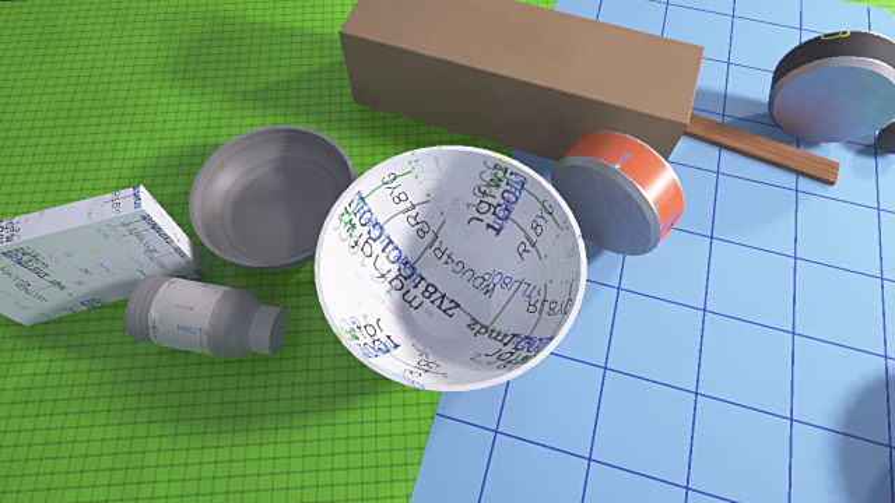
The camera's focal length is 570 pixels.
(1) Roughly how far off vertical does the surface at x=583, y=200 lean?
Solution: 0°.
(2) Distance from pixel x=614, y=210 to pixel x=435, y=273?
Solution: 128 millimeters.
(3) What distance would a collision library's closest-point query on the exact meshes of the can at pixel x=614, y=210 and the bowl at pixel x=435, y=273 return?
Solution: 23 millimeters.
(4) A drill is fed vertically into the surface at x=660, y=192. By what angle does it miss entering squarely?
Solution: 37°.
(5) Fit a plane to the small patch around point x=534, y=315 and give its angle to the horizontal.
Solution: 52°.
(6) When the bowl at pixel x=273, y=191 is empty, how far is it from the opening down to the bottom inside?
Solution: 27 millimeters.
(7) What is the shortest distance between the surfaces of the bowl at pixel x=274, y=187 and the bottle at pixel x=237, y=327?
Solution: 15 millimeters.
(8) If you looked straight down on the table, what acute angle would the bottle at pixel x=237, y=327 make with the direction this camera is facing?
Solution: 79°.
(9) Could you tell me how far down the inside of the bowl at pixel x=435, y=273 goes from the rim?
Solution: 69 millimeters.
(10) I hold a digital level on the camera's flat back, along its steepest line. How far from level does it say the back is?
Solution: 26°.
